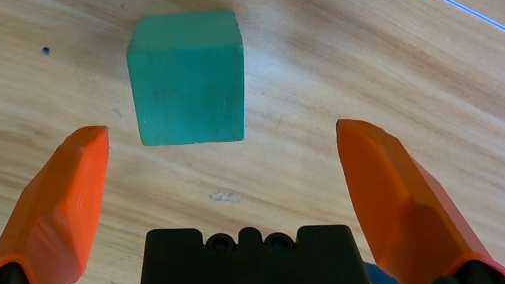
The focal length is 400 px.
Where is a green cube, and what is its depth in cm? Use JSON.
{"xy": [185, 78], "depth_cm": 14.0}
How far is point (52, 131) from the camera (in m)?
0.20
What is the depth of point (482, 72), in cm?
18.2
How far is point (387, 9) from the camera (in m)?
0.17
